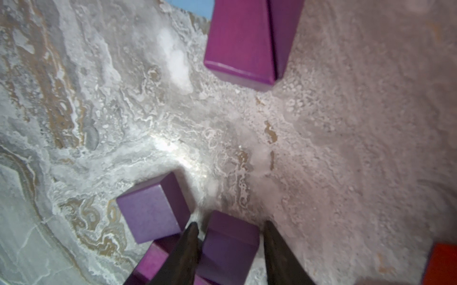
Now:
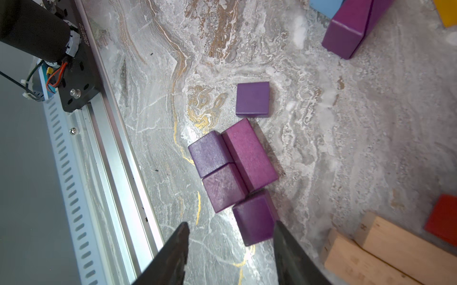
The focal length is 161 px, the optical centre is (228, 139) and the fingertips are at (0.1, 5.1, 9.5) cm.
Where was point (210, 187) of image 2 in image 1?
out of view
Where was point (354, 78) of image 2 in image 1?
[287, 118]
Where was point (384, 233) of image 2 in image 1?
out of view
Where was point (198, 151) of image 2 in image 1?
out of view
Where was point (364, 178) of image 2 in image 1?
[340, 252]
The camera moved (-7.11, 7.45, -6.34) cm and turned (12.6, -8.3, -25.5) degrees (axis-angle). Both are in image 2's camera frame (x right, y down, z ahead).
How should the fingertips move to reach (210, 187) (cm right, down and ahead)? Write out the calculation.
Same point in image 1: out of view, so can't triangulate
Estimated depth ≈ 13.9 cm
Right of the camera ≈ -1.6 cm
Down from the camera ≈ 3.9 cm
From the fingertips = (right, down, depth) - fingertips = (-1.6, 3.9, 13.9) - (0.1, 5.1, 9.5) = (-1.7, -1.2, 4.4) cm
Between the fingers? no
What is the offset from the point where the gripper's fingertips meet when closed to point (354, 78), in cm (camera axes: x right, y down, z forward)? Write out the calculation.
Same point in image 1: (287, 118)
Lens distortion: small
With the camera's turn undone = (287, 118) rotated by (-12.6, 8.3, 25.5) degrees = (311, 187)
Shift in y = 187 - 78 = 109 px
Pixels from centre = 187 - 139 = 48 px
Depth = (focal length * move down - pixels from centre * move ahead) / shift = (161 * 7.45 - 48 * (-6.34)) / 109 = (1199.45 - (-304.32)) / 109 = 1503.77 / 109 = 13.8 cm
Right of the camera ≈ 10.8 cm
Down from the camera ≈ -4.9 cm
From the fingertips = (right, down, depth) - fingertips = (10.8, -4.9, 13.8) - (0.1, 5.1, 9.5) = (10.7, -10.0, 4.3) cm
Between the fingers? no
